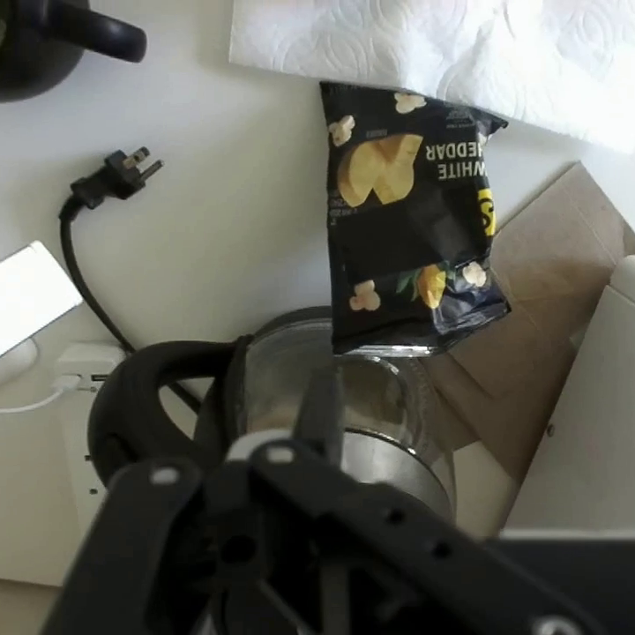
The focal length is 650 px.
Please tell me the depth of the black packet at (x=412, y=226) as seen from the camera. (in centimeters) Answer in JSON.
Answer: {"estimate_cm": 37.8}
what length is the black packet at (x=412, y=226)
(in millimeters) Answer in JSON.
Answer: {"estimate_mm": 163}
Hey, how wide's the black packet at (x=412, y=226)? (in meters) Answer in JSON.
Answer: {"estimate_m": 0.098}
